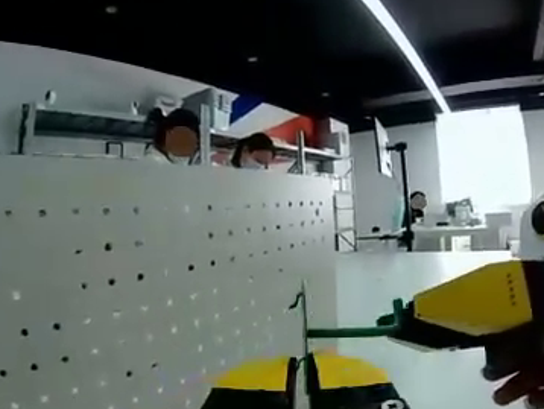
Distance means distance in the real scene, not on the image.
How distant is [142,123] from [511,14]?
3.93m

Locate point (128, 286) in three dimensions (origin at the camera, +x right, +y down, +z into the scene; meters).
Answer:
(-0.111, 0.062, 0.224)

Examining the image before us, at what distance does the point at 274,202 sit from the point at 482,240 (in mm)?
3279

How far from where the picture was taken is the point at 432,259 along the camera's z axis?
1.57m

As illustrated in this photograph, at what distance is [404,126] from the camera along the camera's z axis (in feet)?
17.59

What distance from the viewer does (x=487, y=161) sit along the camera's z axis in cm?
456.7

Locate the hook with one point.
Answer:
[345, 332]

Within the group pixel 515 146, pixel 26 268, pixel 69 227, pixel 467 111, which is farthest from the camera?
pixel 467 111

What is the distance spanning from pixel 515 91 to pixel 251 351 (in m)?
5.96

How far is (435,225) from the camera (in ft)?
11.81

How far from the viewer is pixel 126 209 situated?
9.01 inches

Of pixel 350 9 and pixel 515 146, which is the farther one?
pixel 515 146

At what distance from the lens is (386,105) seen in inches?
210.42

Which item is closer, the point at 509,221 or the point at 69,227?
the point at 69,227

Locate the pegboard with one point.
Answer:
[32,350]

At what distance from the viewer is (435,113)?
4.99 m

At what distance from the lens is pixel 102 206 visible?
0.21 meters

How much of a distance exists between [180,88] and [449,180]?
4.49 m

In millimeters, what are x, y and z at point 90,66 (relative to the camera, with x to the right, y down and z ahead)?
(-1648, -1223, 2356)
